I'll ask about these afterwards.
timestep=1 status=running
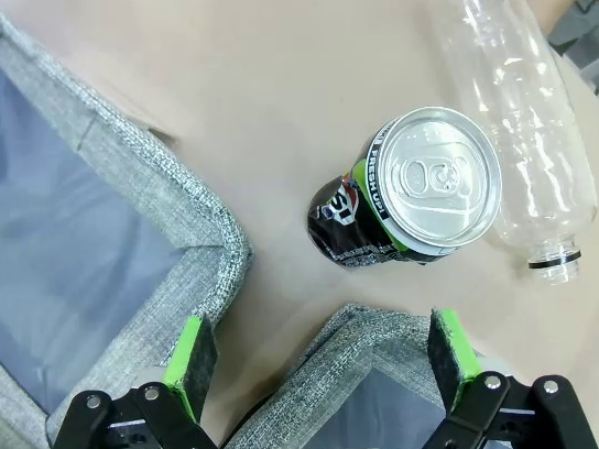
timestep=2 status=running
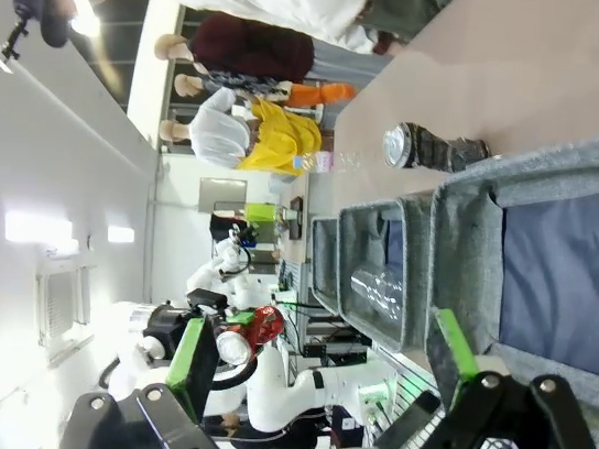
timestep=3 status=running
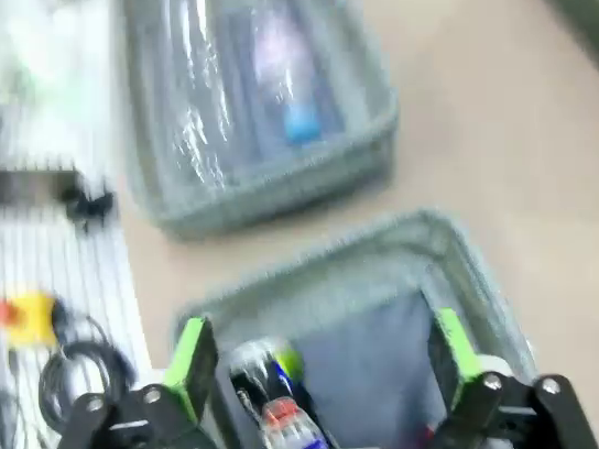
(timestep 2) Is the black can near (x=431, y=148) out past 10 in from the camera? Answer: Yes.
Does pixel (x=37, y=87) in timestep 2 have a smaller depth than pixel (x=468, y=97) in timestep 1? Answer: No.
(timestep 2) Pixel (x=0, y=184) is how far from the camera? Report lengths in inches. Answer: 76.6
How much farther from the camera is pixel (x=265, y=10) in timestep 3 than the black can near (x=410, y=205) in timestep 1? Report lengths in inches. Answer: 11.4
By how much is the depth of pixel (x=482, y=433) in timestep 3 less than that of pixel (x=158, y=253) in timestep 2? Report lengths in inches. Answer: 194.6
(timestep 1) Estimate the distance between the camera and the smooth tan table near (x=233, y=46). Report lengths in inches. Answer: 10.6
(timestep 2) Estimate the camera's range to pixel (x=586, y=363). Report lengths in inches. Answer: 11.0
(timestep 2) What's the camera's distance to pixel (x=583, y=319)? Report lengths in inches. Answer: 11.5
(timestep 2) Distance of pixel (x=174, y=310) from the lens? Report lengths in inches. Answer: 23.3
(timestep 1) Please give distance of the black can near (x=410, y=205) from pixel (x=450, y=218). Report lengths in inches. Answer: 0.7
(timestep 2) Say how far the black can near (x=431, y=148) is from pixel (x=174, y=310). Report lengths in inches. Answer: 17.3
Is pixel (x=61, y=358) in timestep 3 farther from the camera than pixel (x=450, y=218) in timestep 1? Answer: Yes.
